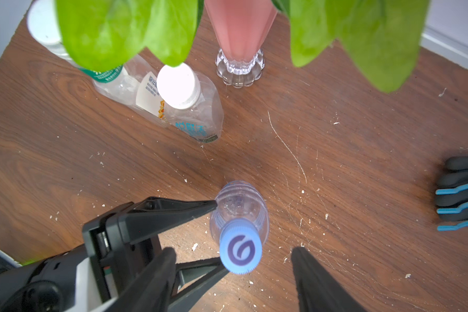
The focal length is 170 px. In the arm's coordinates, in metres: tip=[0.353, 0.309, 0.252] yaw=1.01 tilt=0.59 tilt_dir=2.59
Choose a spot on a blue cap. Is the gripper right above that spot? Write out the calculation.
Blue cap: pixel (241, 248)
Spot straight below the gripper: (227, 237)
Error right in the image ≈ 0.010 m
Error up in the image ≈ -0.007 m
Image right, in the arm's axes = (cos(yaw), sin(yaw)) = (cos(1.01), sin(1.01)) = (0.532, 0.847)
Image up, in the arm's axes = (-sin(yaw), cos(yaw)) = (-0.847, 0.532)
Move = error right * image right + error up * image up = 0.010 * (0.532, 0.847) + (-0.007) * (-0.847, 0.532) = (0.011, 0.005) m
Target = tip + move = (0.353, 0.309) + (0.011, 0.005) = (0.364, 0.314) m
Length of the move = sqrt(0.011^2 + 0.005^2) = 0.012 m
Lined up (within 0.02 m)? 0.012 < 0.02, so yes
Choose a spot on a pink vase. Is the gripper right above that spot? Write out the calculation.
Pink vase: pixel (242, 19)
Spot straight below the gripper: (227, 237)
Error right in the image ≈ 0.015 m
Error up in the image ≈ 0.191 m
Image right, in the arm's axes = (cos(yaw), sin(yaw)) = (cos(1.01), sin(1.01)) = (0.532, 0.847)
Image up, in the arm's axes = (-sin(yaw), cos(yaw)) = (-0.847, 0.532)
Move = error right * image right + error up * image up = 0.015 * (0.532, 0.847) + 0.191 * (-0.847, 0.532) = (-0.154, 0.114) m
Target = tip + move = (0.353, 0.309) + (-0.154, 0.114) = (0.199, 0.423) m
Length of the move = sqrt((-0.154)^2 + 0.114^2) = 0.192 m
Lined up (within 0.02 m)? 0.192 >= 0.02, so no
